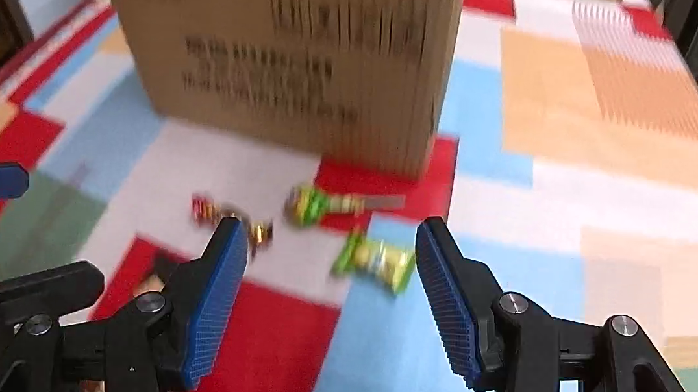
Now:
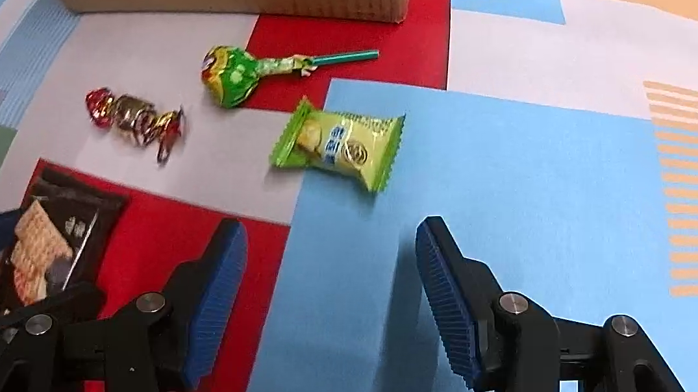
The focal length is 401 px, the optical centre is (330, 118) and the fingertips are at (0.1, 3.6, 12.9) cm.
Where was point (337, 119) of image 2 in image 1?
[377, 247]
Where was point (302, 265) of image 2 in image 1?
[349, 330]
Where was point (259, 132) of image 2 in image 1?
[325, 246]
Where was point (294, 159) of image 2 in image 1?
[349, 268]
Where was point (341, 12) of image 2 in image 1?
[383, 168]
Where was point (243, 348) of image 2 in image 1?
[306, 379]
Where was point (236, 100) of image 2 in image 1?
[311, 224]
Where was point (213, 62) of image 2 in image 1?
[298, 200]
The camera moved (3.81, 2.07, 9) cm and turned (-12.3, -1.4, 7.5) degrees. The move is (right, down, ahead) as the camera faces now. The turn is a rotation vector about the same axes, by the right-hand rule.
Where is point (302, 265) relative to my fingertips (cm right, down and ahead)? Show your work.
In image 1: (349, 330)
Lens distortion: too large to triangulate
Estimated depth ≈ 13.3 cm
Right of the camera ≈ -1.0 cm
Down from the camera ≈ 5.1 cm
From the fingertips = (right, down, depth) - fingertips = (-1.0, 5.1, 13.3) - (0.1, 3.6, 12.9) = (-1.1, 1.5, 0.4) cm
Between the fingers? maybe
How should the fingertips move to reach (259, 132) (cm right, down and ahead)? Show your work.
In image 1: (325, 246)
Lens distortion: small
With the camera's turn undone = (325, 246) rotated by (12.3, 1.4, -7.5) degrees = (345, 155)
Parallax in x = 345 - 259 = 86 px
Pixels from centre = 345 - 330 = 15 px
Depth = (focal length · move right - pixels from centre · move ahead) / parallax = (401 · 3.81 - 15 · 9) / 86 = (1527.81 - 135) / 86 = 1392.81 / 86 = 16.2 cm
Right of the camera = (x - centre x) · depth / focal length = (259 - 330) · 16.2 / 401 = -2.9 cm
Down from the camera = (y - centre y) · depth / focal length = (132 - 118) · 16.2 / 401 = 0.6 cm
From the fingertips = (right, down, depth) - fingertips = (-2.9, 0.6, 16.2) - (0.1, 3.6, 12.9) = (-3.0, -3.0, 3.3) cm
Between the fingers? no
